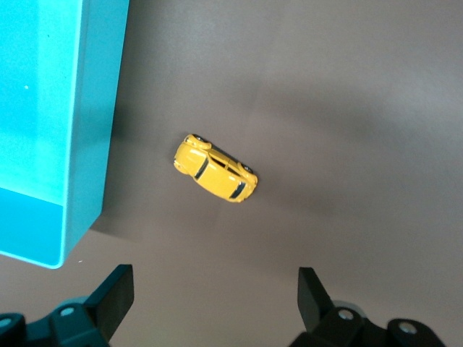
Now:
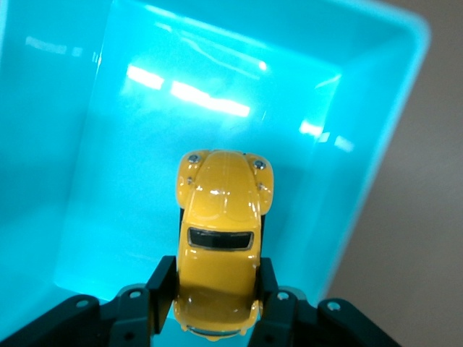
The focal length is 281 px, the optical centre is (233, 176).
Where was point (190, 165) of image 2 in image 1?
moved
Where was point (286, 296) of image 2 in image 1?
on the gripper
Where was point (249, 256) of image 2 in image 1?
moved
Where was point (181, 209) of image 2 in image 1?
moved
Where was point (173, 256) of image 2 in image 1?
on the gripper
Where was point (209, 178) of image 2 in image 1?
moved
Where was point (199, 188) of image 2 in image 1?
moved
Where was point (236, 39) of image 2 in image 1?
out of view
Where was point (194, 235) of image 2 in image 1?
moved
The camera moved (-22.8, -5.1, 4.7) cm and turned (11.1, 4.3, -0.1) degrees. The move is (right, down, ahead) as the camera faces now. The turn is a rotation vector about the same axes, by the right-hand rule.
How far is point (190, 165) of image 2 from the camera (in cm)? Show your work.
Same point in image 1: it moved, so can't triangulate
Depth ≈ 13.9 cm
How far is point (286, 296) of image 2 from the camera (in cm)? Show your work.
Same point in image 1: it moves with the camera, so can't triangulate
Depth ≈ 11.6 cm
